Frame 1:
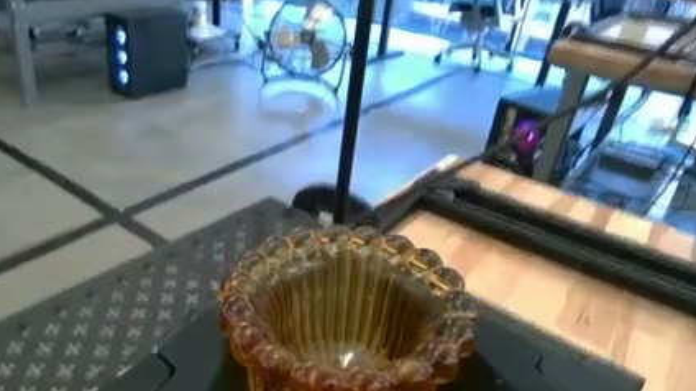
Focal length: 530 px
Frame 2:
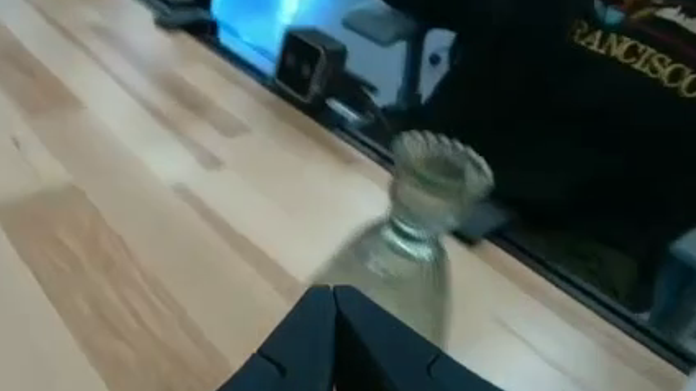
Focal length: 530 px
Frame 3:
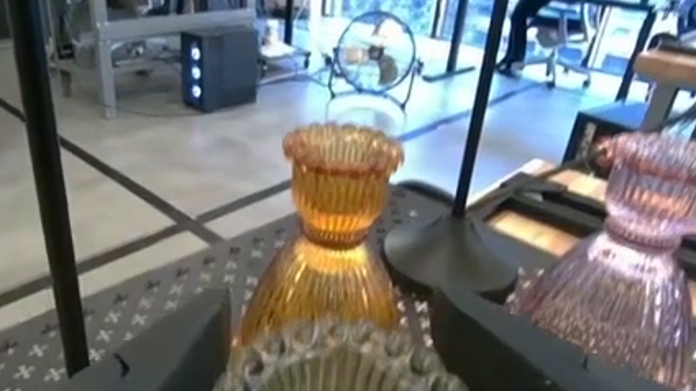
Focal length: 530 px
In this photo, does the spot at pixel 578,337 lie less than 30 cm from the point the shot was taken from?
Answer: Yes.
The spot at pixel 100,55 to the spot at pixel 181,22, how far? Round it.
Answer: ~62 cm.
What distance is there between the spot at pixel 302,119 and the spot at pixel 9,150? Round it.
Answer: ~189 cm.
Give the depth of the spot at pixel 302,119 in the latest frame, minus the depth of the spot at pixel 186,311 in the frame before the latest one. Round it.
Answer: 354 cm.
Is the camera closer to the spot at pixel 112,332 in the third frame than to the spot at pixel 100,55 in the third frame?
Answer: Yes.
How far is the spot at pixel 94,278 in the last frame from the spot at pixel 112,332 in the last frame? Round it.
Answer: ~192 cm.
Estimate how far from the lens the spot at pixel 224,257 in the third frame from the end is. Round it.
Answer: ~29 cm.
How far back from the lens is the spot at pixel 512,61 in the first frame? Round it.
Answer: ~496 cm.
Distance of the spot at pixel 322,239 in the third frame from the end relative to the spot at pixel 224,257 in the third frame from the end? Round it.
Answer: ~21 cm.
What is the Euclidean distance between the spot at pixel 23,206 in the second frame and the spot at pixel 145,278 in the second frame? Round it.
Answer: ~8 cm.
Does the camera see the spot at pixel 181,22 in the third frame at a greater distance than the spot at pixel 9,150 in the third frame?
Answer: Yes.
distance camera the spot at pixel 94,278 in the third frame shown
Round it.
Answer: ~191 cm.
